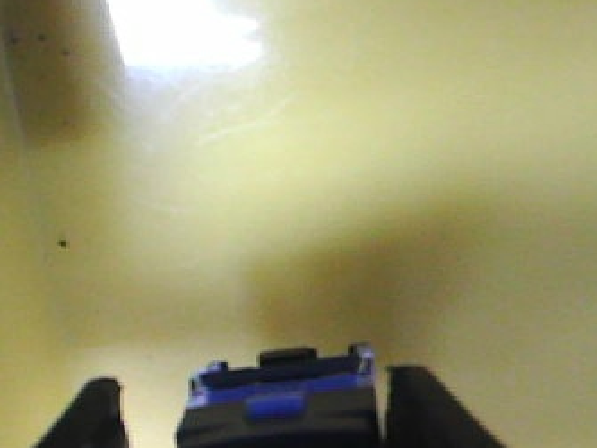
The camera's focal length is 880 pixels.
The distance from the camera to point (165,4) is 0.157 m.
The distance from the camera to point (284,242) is 0.169 m.
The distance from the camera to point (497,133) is 0.163 m.
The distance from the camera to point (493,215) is 0.167 m.
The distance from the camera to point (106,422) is 0.099 m.
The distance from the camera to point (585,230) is 0.167 m.
